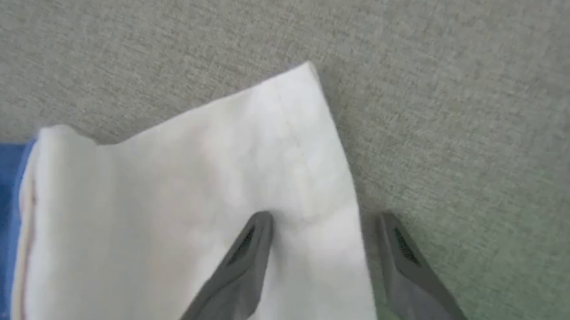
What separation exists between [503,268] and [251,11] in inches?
4.31

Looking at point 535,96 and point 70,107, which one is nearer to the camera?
point 535,96

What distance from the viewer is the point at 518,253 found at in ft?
0.267

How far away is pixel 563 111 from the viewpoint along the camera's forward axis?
3.26 inches

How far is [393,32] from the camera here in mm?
97

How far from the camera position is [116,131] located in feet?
0.373

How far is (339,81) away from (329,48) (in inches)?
0.43

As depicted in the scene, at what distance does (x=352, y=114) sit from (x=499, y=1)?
0.056 m

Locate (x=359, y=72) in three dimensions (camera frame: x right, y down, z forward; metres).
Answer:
(0.023, -0.026, 0.097)

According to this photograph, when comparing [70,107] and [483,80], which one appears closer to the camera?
[483,80]

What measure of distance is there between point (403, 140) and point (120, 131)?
0.091 meters

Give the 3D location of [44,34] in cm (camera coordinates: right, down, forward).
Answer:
(-8.6, -4.5, 12.6)

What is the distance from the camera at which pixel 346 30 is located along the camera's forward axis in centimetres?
10.0

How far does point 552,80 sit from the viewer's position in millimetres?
84

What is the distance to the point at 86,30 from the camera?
0.121 metres

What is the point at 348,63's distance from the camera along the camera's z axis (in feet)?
0.323

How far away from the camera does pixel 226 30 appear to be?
0.357ft

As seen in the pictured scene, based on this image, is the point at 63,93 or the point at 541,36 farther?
the point at 63,93

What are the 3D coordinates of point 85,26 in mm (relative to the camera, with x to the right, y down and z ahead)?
(-69, -46, 122)

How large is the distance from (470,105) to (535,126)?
0.063 ft

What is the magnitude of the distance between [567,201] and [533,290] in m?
0.027
